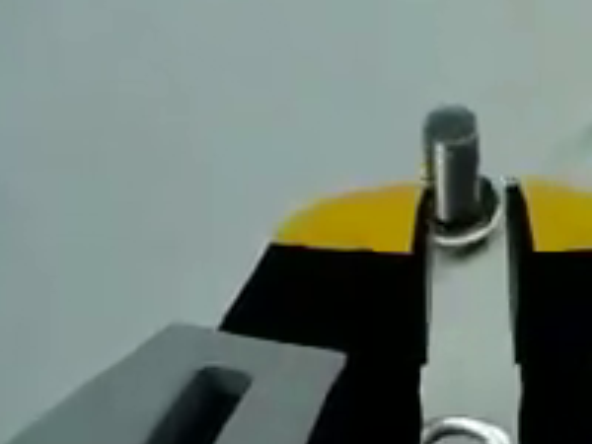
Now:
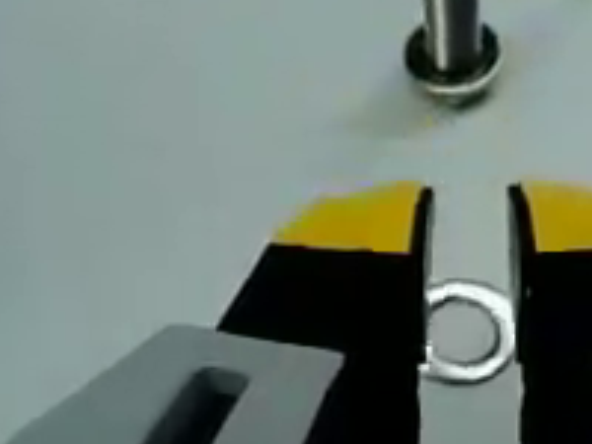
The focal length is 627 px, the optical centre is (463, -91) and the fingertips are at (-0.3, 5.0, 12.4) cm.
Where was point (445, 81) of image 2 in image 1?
[447, 231]
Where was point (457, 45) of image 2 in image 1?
[458, 200]
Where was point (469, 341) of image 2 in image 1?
out of view
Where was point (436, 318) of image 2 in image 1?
out of view
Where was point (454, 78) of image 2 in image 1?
[455, 228]
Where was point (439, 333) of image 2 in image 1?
out of view
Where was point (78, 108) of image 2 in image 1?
[93, 229]
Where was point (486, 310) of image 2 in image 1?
[482, 441]
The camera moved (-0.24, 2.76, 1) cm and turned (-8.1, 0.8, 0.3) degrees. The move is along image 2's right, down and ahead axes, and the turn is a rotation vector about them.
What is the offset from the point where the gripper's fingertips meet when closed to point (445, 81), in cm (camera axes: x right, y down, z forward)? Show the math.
In image 1: (447, 231)
Lens distortion: too large to triangulate
Depth by eye ≈ 22.0 cm
Right of the camera ≈ -0.6 cm
Down from the camera ≈ 6.2 cm
From the fingertips = (right, down, depth) − fingertips = (-0.6, 6.2, 22.0) − (-0.3, 5.0, 12.4) = (-0.3, 1.2, 9.6) cm
Between the fingers? no
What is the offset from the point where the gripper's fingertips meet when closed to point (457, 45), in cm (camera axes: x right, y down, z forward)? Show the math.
In image 1: (458, 200)
Lens distortion: too large to triangulate
Depth by eye ≈ 21.4 cm
Right of the camera = (x − centre x) × depth ÷ focal length = (457 − 463) × 21.4 ÷ 627 = -0.2 cm
Down from the camera = (y − centre y) × depth ÷ focal length = (45 − (-91)) × 21.4 ÷ 627 = 4.6 cm
From the fingertips = (right, down, depth) − fingertips = (-0.2, 4.6, 21.4) − (-0.3, 5.0, 12.4) = (0.1, -0.4, 9.0) cm
Between the fingers? no
